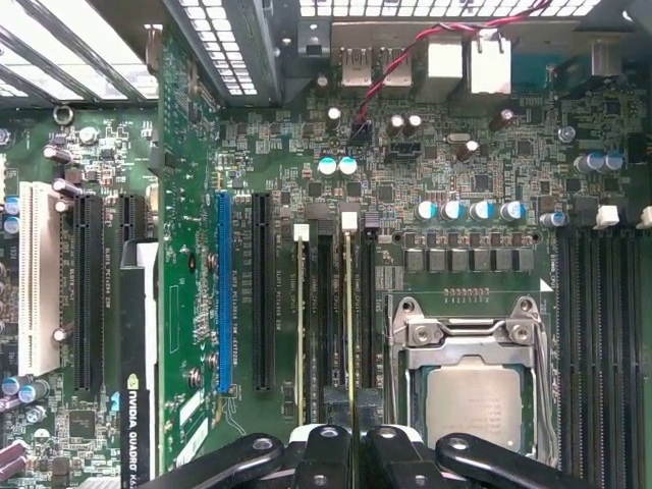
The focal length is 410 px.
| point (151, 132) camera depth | 19.2 cm. |
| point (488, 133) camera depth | 19.3 cm. |
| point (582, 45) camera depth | 17.2 cm. |
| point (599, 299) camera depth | 19.1 cm. |
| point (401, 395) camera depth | 18.7 cm. |
